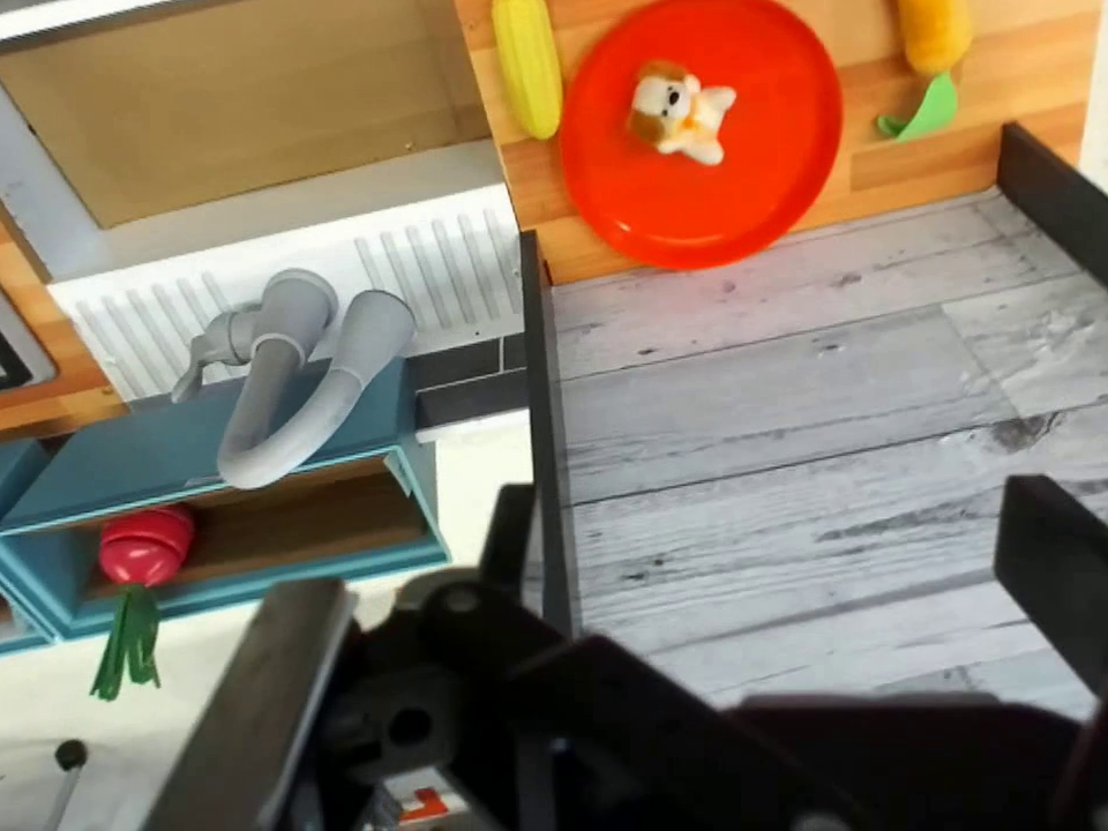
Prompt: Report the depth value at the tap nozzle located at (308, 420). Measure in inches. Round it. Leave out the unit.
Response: 16

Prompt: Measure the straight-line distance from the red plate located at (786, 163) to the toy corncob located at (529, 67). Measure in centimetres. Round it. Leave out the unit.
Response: 18

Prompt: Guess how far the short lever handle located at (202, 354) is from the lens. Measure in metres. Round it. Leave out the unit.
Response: 0.54

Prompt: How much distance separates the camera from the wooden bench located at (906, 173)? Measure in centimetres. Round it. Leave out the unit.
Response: 58

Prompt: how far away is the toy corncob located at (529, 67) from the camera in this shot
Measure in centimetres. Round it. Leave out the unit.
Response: 50

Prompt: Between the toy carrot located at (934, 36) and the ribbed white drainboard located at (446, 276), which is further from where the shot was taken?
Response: ribbed white drainboard

